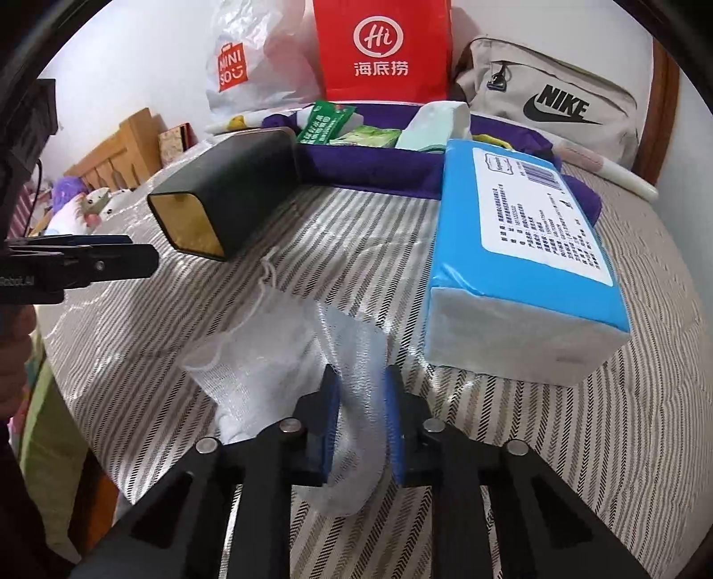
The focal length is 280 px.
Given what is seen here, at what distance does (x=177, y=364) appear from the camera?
0.14 m

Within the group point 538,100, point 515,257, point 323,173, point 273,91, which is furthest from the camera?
point 273,91

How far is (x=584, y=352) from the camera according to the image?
3.30 inches

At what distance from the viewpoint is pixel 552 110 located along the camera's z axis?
0.27m

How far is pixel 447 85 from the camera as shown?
344 mm

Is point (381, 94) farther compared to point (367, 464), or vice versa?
point (381, 94)

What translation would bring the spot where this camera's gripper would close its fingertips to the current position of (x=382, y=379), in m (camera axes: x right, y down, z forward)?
(0.008, -0.002, -0.007)

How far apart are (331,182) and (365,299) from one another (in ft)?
0.46

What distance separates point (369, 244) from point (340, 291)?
0.05 metres

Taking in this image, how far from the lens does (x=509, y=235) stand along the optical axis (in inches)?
3.73

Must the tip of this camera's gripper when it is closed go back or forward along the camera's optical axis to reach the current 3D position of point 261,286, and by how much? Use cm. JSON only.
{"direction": "forward", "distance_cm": 3.9}

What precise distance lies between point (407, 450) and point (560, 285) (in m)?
0.08

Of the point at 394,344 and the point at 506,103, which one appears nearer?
the point at 394,344

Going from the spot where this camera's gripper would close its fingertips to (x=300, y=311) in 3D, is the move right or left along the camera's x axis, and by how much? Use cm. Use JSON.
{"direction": "left", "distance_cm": 3.6}

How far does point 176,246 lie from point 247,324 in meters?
0.12

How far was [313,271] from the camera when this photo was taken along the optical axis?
173 mm

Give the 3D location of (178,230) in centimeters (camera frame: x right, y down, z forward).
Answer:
(-14.5, -5.8, 17.6)

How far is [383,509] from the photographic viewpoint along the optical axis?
90 mm

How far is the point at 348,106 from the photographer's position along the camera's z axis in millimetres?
287

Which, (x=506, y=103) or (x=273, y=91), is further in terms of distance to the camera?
(x=273, y=91)

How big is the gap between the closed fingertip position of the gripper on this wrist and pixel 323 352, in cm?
2.4

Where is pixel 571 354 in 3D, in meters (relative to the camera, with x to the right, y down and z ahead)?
(0.086, 0.021, 0.087)

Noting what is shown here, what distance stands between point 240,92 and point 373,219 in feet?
1.46

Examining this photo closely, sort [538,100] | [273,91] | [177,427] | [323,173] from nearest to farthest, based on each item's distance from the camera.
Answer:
1. [177,427]
2. [323,173]
3. [538,100]
4. [273,91]

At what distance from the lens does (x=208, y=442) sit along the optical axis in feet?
0.21

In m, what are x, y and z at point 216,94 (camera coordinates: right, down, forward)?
(-0.298, -0.429, 0.379)

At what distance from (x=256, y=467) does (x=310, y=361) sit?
0.07 meters
